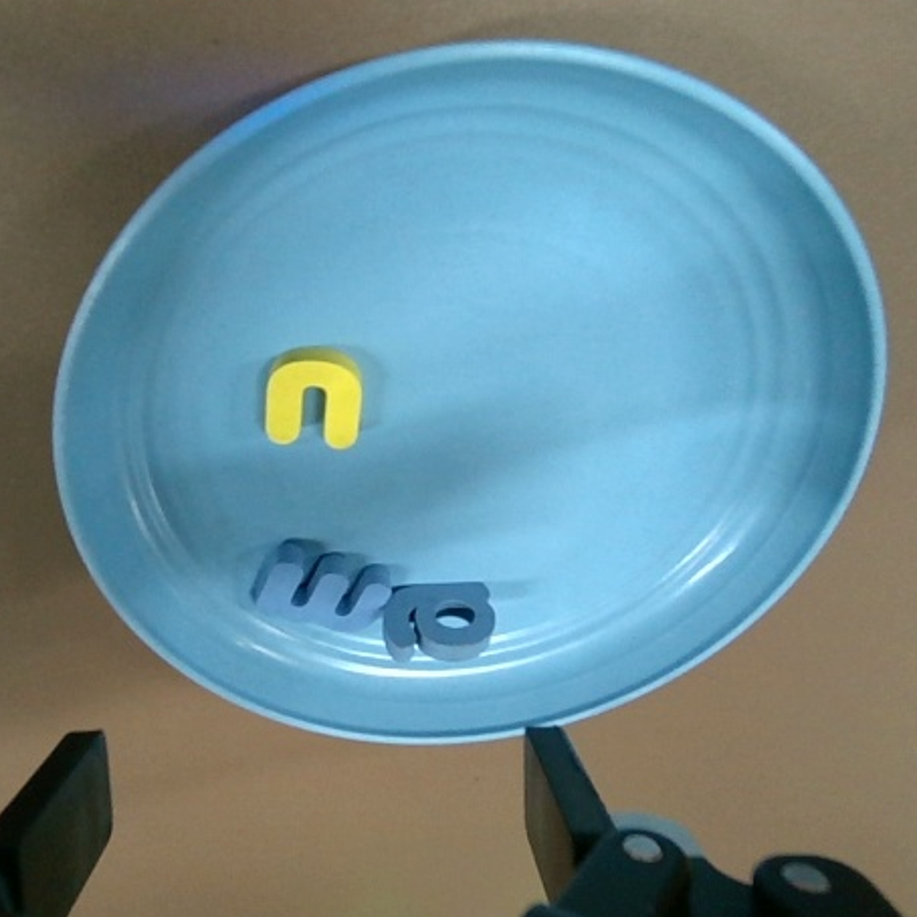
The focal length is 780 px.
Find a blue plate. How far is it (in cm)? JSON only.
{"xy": [596, 291], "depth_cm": 18.6}
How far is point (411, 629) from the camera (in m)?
0.232
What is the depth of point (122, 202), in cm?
17.2
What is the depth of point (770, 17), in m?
0.158
